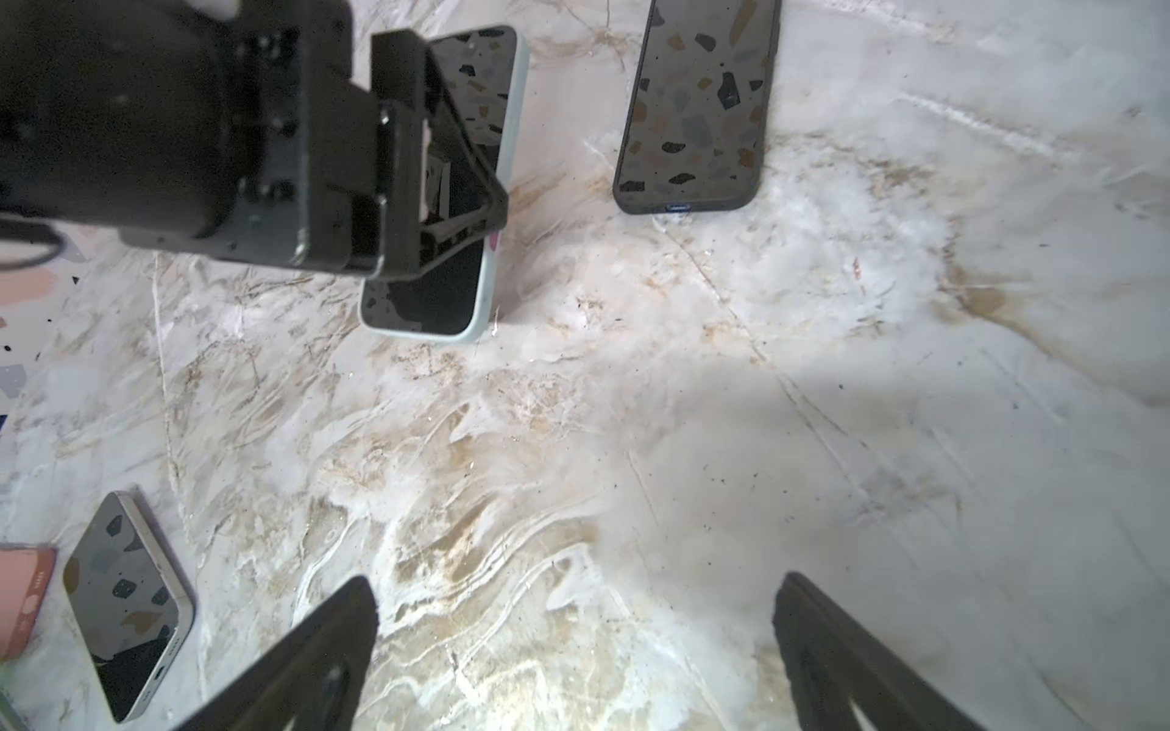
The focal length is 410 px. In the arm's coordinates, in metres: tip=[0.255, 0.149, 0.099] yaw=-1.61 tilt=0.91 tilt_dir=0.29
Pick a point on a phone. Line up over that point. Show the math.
Phone: pixel (692, 145)
Where the gripper would land: (655, 570)
Gap right in the image ~ 0.037 m
Gap up in the image ~ 0.187 m
Image right, in the arm's axes = (cos(yaw), sin(yaw)) = (cos(-1.61), sin(-1.61)) = (-0.039, -0.999)
Image up, in the arm's axes = (-sin(yaw), cos(yaw)) = (0.999, -0.039)
Move = gap right * image right + gap up * image up = 0.037 * (-0.039, -0.999) + 0.187 * (0.999, -0.039) = (0.185, -0.044) m
Goal = tip + move = (0.255, 0.149) + (0.185, -0.044) = (0.440, 0.105) m
Distance to move = sqrt(0.185**2 + (-0.044)**2) = 0.190 m
Lined up before moving (within 0.02 m)? 0.190 >= 0.02, so no
